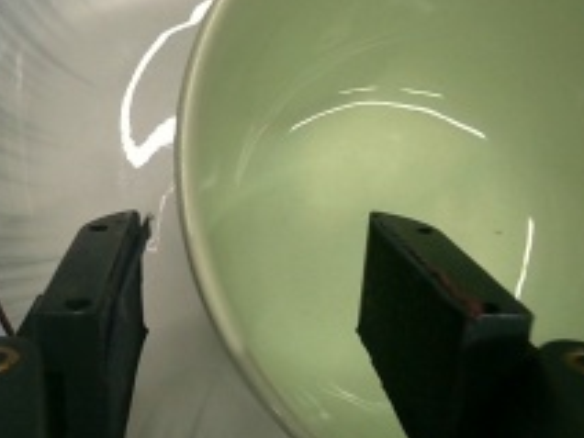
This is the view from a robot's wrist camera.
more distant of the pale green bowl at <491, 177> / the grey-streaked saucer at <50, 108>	pale green bowl
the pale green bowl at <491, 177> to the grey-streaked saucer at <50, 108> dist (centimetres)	11.8
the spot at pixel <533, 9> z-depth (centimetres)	14.7
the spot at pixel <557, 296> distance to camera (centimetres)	15.9
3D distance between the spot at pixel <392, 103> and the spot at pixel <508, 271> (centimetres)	5.4
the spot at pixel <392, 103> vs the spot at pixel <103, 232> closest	spot at pixel <103, 232>
